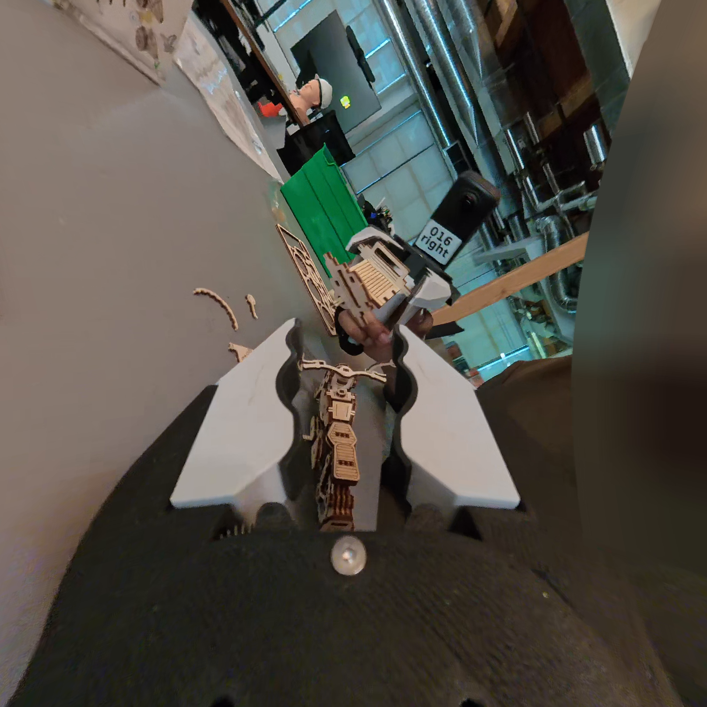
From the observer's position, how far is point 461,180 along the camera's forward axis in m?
0.265

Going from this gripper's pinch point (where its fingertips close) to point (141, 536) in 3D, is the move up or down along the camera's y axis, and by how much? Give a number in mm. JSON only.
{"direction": "down", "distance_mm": 49}

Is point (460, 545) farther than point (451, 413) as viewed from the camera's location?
No

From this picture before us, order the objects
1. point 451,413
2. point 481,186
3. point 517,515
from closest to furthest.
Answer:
1. point 517,515
2. point 451,413
3. point 481,186

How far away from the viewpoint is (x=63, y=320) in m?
0.108

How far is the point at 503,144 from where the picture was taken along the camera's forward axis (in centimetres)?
400.2

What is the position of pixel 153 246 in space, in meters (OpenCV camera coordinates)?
(-0.113, -0.061, 0.168)

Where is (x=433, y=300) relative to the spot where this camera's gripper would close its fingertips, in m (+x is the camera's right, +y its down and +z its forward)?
(0.053, -0.021, 0.044)

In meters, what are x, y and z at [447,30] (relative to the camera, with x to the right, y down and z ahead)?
(1.308, -4.474, 4.107)

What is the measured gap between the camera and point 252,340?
0.214 m

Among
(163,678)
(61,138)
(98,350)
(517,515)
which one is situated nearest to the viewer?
(163,678)

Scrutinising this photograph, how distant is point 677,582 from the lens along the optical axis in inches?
6.49

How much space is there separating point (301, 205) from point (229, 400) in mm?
501

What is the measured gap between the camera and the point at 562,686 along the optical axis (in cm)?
3.8

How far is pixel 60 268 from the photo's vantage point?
11.6cm

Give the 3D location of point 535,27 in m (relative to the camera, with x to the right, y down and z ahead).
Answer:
(2.016, -3.610, 3.284)

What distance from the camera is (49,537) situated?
0.080m

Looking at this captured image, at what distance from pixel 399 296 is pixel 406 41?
706.9 centimetres

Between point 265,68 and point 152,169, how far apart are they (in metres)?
2.600

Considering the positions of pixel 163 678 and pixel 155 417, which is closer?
pixel 163 678

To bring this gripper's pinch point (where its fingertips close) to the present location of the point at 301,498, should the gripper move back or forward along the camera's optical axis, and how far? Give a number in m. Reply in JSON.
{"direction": "forward", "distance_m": 0.028}

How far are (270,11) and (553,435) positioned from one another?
2991 mm

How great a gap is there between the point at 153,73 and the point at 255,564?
0.380 metres

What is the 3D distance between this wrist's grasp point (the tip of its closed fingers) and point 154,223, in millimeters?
137

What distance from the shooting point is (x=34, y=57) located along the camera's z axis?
0.496 feet

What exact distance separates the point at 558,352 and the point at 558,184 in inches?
95.41

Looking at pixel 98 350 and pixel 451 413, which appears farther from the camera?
pixel 98 350
